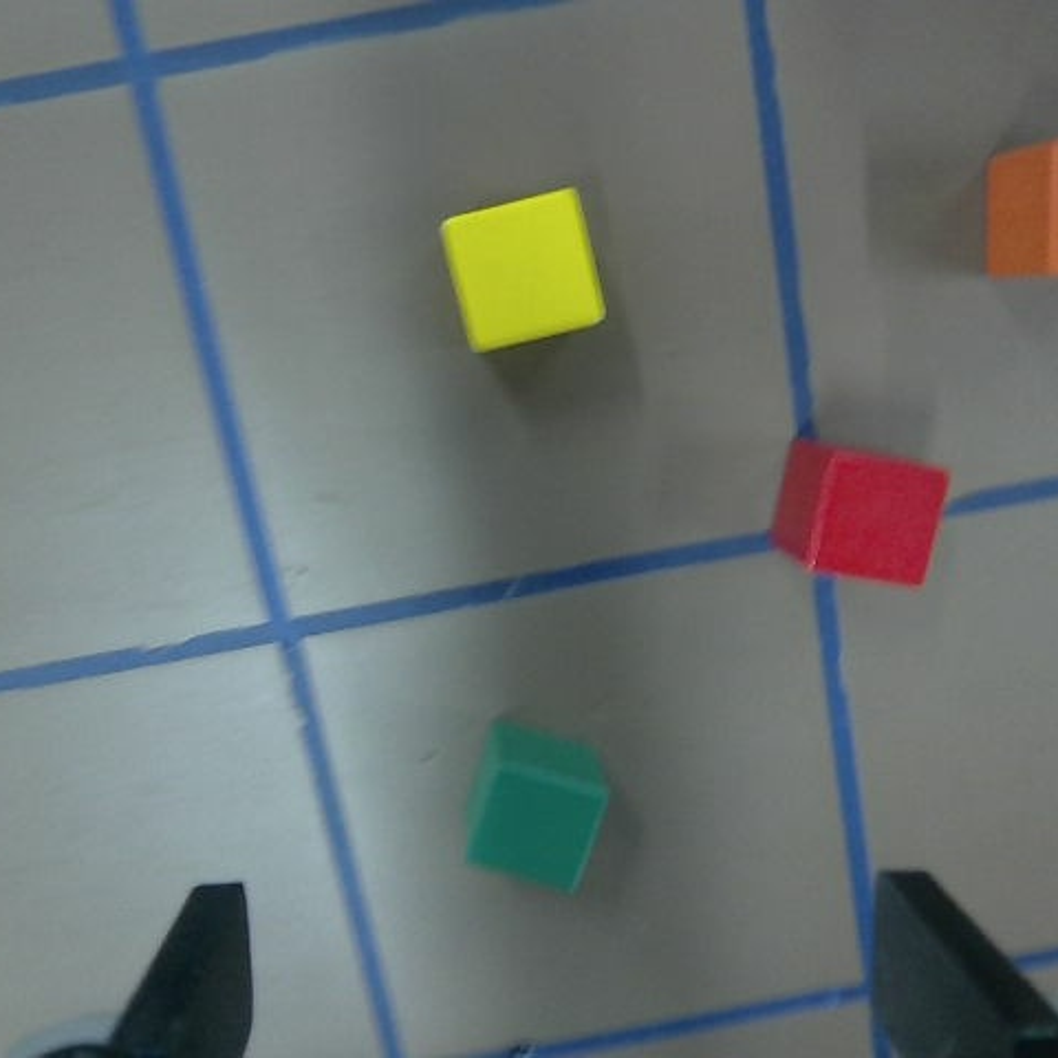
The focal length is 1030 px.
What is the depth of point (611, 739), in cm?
48.7
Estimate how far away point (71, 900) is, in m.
0.50
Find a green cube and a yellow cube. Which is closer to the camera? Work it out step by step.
Green cube: pixel (543, 792), depth ~ 43.2 cm
Yellow cube: pixel (519, 254), depth ~ 38.5 cm
Depths: 38.5 < 43.2
Closer to the camera: yellow cube
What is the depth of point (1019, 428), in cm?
45.5
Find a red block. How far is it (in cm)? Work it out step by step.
Position in the image: (856, 512)
Endpoints: (778, 497), (935, 532)
Apparent span = sqrt((935 - 778)**2 + (532 - 497)**2) = 161 px
Physical span ~ 6.5 cm
Distance from the camera = focal length * physical span / apparent span = 1030 * 6.5 / 161 = 41.6 cm
